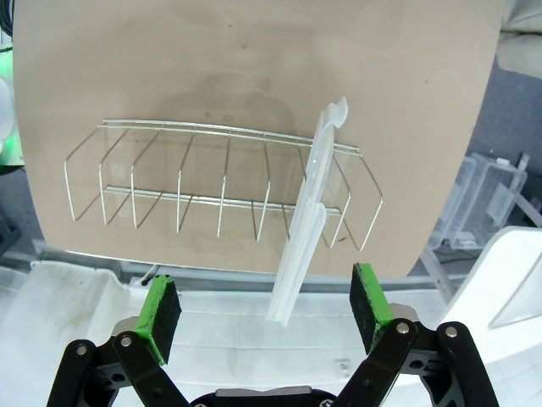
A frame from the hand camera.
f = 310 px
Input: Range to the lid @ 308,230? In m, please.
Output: 0.209 metres
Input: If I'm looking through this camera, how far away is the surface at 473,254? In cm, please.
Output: 171.3 centimetres
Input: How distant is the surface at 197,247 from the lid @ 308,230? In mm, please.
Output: 242 millimetres
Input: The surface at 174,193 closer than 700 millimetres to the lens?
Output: yep
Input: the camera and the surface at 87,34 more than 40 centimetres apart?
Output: nope
